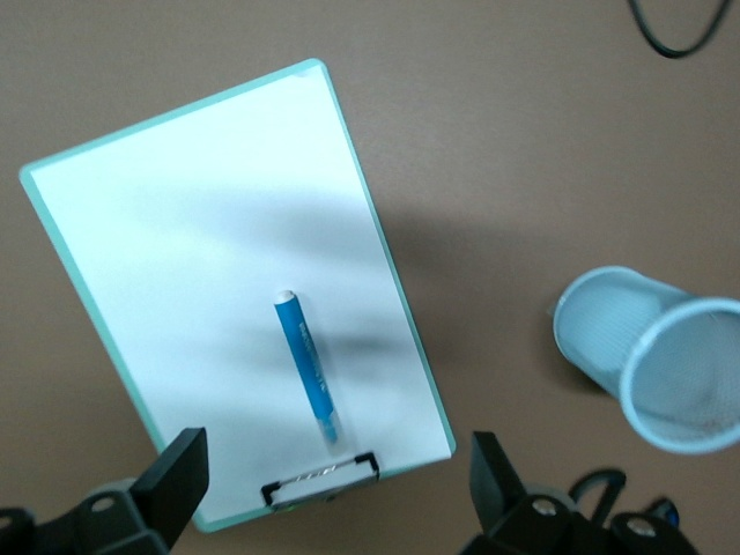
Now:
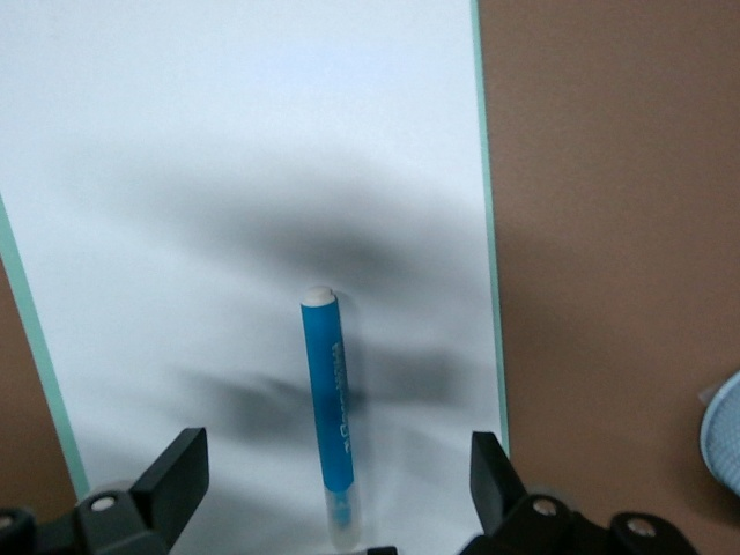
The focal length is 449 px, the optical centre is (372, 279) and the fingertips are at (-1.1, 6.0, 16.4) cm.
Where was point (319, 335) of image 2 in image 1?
[289, 319]
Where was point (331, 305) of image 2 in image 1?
[292, 300]
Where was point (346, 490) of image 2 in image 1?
[329, 416]
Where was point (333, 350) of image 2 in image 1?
[300, 328]
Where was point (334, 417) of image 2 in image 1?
[310, 370]
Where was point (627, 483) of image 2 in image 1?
[517, 381]
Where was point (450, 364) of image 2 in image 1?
[380, 338]
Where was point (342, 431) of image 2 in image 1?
[318, 378]
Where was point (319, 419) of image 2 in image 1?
[301, 371]
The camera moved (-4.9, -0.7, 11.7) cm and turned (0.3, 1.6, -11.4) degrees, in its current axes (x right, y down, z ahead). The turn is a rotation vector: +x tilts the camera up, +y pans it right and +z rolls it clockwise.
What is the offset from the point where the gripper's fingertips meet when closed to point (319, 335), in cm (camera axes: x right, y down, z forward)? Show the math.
Match in image 1: (289, 319)
Lens distortion: small
With the camera's turn undone = (289, 319) rotated by (-0.3, -1.6, 11.4) degrees = (269, 303)
Shift in x = 269 - 319 = -50 px
Pixels from centre = 269 - 372 = -103 px
Depth = (focal length * move right - pixels from centre * move ahead) / shift = (449 * (-4.9) - (-103) * 11.7) / (-50) = (-2200.1 - (-1205.1)) / (-50) = -995 / (-50) = 19.9 cm
Right of the camera = (x - centre x) * depth / focal length = (319 - 372) * 19.9 / 449 = -2.3 cm
Down from the camera = (y - centre y) * depth / focal length = (335 - 279) * 19.9 / 449 = 2.5 cm
From the fingertips = (right, down, depth) - fingertips = (-2.3, 2.5, 19.9) - (-1.1, 6.0, 16.4) = (-1.2, -3.5, 3.5) cm
If I closed now, would that point be between the fingertips? no
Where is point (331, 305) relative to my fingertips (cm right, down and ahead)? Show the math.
Match in image 1: (292, 300)
Lens distortion: small
With the camera's turn undone = (292, 300) rotated by (-0.3, -1.6, 11.4) degrees = (276, 285)
Shift in x = 276 - 331 = -55 px
Pixels from centre = 276 - 372 = -96 px
Depth = (focal length * move right - pixels from centre * move ahead) / shift = (449 * (-4.9) - (-96) * 11.7) / (-55) = (-2200.1 - (-1123.2)) / (-55) = -1076.9 / (-55) = 19.6 cm
Right of the camera = (x - centre x) * depth / focal length = (331 - 372) * 19.6 / 449 = -1.8 cm
Down from the camera = (y - centre y) * depth / focal length = (305 - 279) * 19.6 / 449 = 1.1 cm
From the fingertips = (right, down, depth) - fingertips = (-1.8, 1.1, 19.6) - (-1.1, 6.0, 16.4) = (-0.7, -4.9, 3.2) cm
If I closed now, would that point be between the fingertips? no
